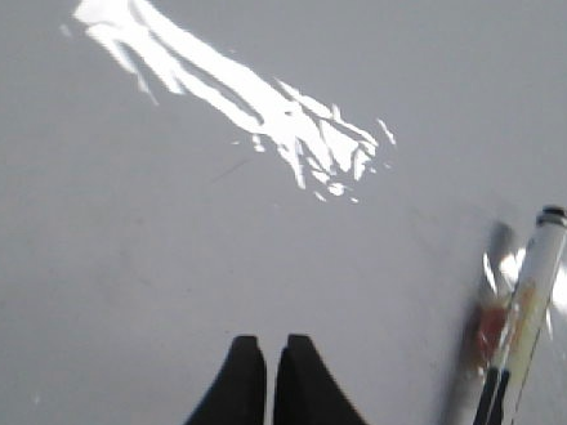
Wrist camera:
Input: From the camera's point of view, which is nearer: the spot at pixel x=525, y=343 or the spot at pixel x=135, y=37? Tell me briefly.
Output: The spot at pixel x=135, y=37 is closest.
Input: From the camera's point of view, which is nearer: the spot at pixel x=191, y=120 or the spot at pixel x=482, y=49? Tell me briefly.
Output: The spot at pixel x=191, y=120 is closest.
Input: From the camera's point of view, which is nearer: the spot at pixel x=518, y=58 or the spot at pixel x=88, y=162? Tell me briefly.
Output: The spot at pixel x=88, y=162 is closest.
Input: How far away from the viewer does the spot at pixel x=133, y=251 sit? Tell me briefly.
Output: Roughly 22.0 cm.
